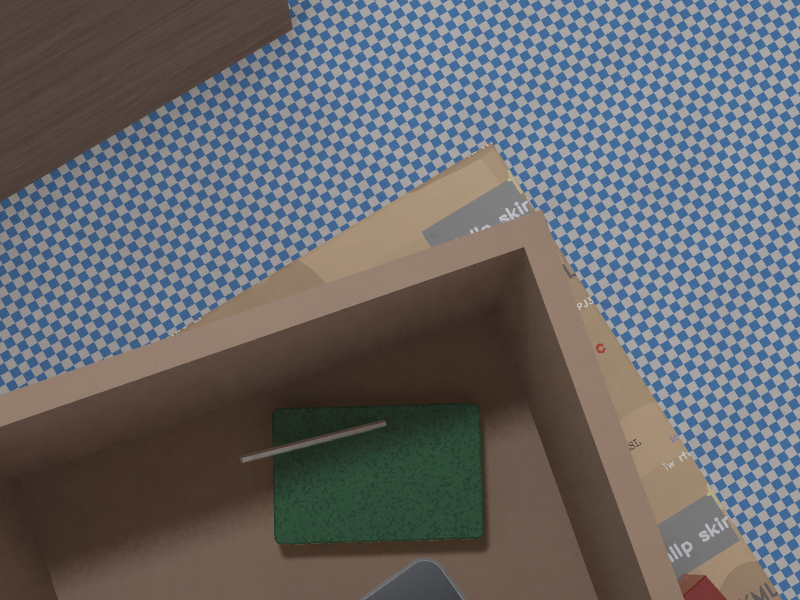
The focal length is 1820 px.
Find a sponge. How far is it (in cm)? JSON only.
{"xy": [379, 474], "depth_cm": 96.4}
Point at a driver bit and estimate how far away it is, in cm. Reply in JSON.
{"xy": [312, 441], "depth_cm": 94.6}
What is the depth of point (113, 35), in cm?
145.5
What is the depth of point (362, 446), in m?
0.966
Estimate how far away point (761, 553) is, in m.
1.648
